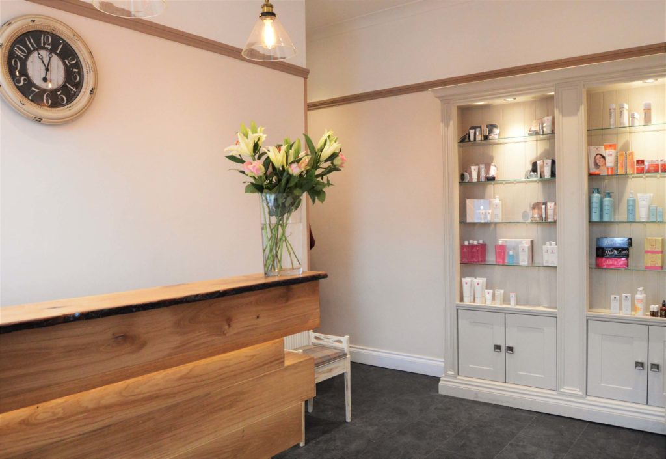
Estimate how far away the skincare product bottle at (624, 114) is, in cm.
363.7
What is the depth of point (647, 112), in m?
3.565
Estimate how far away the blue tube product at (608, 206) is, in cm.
364.3
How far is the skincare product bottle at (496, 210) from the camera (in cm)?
412.9
